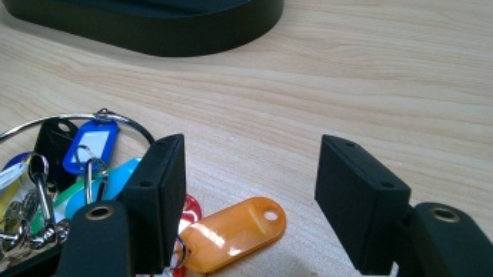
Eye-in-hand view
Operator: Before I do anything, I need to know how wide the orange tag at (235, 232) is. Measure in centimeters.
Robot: 2.1 cm
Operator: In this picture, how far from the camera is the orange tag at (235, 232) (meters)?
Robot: 0.127 m
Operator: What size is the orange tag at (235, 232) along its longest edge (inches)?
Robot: 1.7 in
